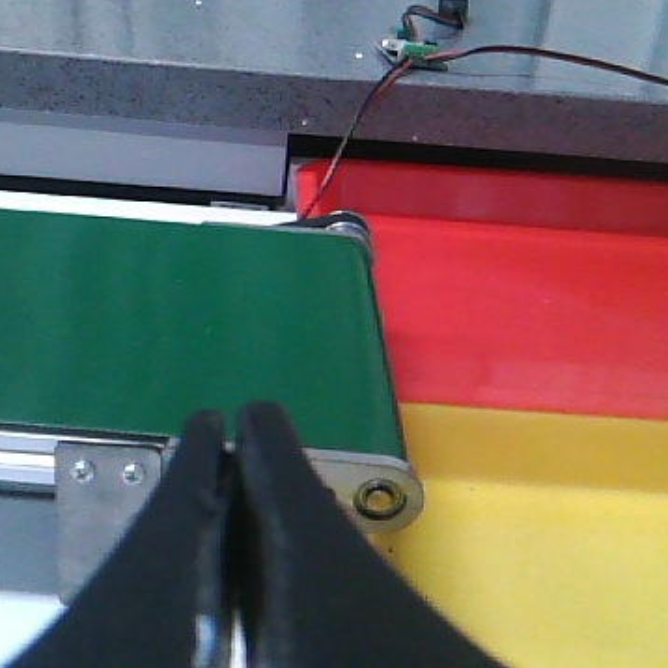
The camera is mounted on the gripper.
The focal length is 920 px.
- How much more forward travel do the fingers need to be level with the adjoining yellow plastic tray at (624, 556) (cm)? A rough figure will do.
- 18 centimetres
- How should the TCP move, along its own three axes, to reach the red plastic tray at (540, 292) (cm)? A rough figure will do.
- Right by 17 centimetres / down by 15 centimetres / forward by 38 centimetres
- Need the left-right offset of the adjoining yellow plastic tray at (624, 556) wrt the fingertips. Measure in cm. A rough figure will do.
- Right by 14 centimetres
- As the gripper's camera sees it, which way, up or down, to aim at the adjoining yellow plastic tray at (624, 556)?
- Down
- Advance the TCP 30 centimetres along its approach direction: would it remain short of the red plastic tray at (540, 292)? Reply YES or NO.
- YES
